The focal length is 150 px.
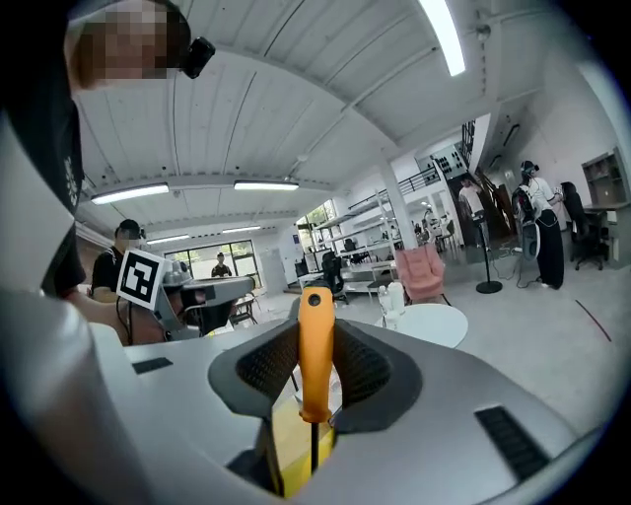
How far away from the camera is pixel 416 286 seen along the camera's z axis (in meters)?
1.751

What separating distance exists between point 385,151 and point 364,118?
131.5 centimetres

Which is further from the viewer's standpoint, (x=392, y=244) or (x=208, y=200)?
(x=208, y=200)

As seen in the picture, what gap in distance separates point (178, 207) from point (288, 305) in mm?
3770

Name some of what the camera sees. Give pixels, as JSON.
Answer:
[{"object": "screwdriver", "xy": [315, 355]}, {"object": "yellow box", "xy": [281, 456]}]

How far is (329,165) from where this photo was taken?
9.648ft

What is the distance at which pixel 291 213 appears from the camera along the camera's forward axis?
5.181 m

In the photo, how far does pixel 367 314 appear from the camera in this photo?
236.4cm

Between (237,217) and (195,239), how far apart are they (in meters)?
2.376

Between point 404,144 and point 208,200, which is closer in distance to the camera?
point 404,144

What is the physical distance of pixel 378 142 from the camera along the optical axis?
238.6cm

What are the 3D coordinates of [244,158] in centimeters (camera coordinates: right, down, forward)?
(-115.9, -144.9, 206.0)

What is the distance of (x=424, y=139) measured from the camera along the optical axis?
6.547 ft

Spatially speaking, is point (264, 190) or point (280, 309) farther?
point (280, 309)

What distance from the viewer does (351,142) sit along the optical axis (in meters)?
2.309

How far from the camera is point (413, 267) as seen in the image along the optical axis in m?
2.131

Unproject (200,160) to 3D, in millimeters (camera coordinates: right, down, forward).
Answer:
(-1729, -1322, 1721)

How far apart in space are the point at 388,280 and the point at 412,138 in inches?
105.50
